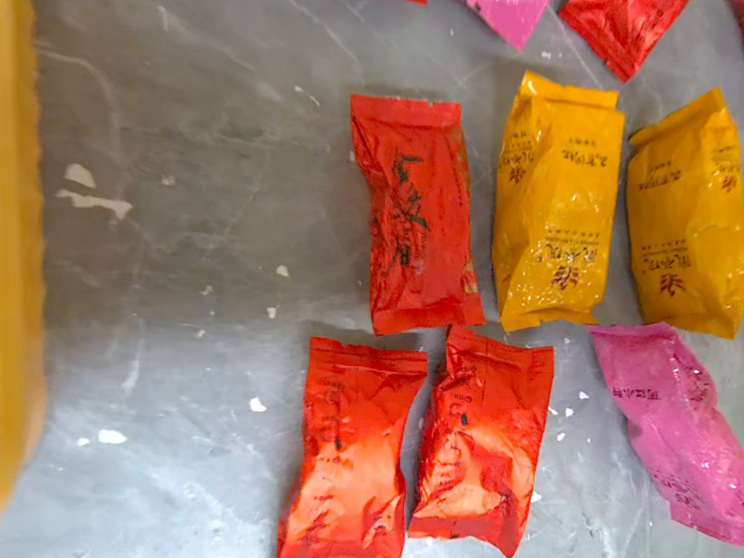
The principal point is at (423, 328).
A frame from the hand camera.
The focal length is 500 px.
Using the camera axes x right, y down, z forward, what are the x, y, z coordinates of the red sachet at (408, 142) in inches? (-0.4, -2.9, 8.6)
